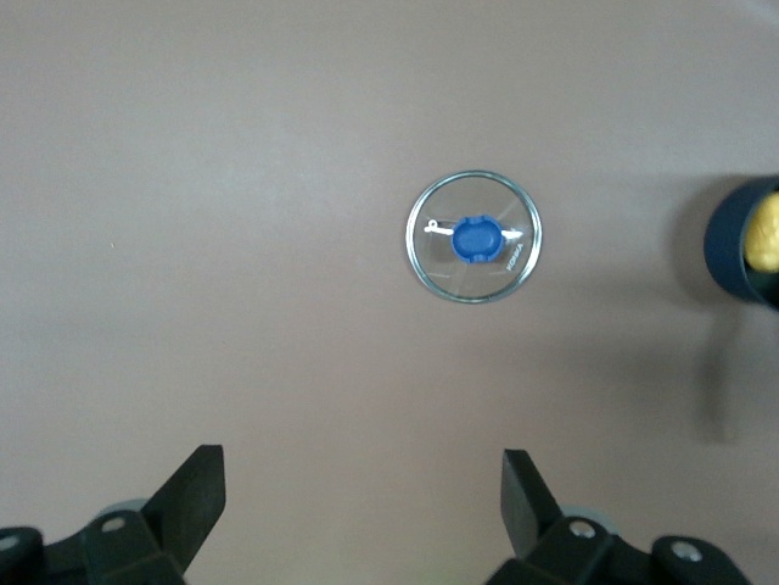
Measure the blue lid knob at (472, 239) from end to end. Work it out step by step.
Real size ≈ 5.9 cm
Edges: (452, 242), (501, 236)
Size in pixels = √((501 - 452)² + (242 - 236)²) = 49 px
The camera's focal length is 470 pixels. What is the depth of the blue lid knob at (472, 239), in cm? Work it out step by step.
Distance = focal length · real size / size in pixels = 470 · 5.9 / 49 = 56.6 cm
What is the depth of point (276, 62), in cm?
60.5
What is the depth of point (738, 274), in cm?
53.5
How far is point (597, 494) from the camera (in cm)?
65.8
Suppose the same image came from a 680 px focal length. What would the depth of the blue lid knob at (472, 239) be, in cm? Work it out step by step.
Distance = focal length · real size / size in pixels = 680 · 5.9 / 49 = 81.9 cm
